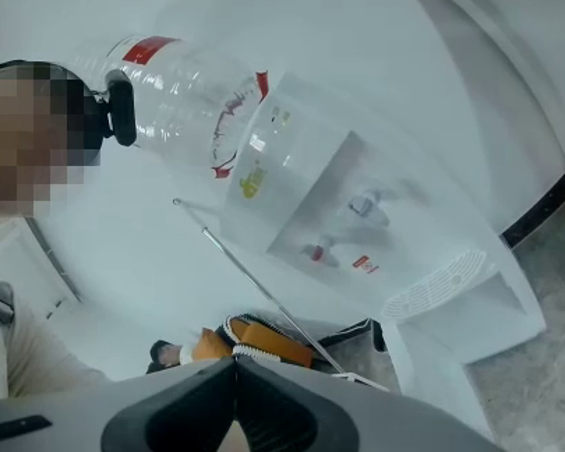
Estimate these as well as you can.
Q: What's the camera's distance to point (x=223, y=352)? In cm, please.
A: 100.4 cm
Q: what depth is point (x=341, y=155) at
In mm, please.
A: 260 mm
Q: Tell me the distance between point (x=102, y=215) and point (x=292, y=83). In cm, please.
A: 122.3 cm
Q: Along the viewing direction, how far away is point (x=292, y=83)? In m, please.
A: 0.218 m
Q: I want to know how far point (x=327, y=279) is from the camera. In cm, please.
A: 41.2 cm
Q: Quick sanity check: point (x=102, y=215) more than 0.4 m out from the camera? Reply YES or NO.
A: YES
